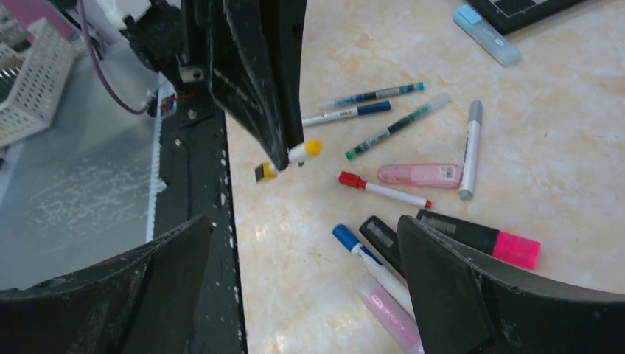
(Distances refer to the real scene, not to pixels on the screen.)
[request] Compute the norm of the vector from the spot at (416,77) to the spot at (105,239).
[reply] 48.9cm
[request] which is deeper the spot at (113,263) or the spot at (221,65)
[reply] the spot at (221,65)
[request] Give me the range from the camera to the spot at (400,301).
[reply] 28.5cm
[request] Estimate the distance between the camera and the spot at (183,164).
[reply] 47.5cm
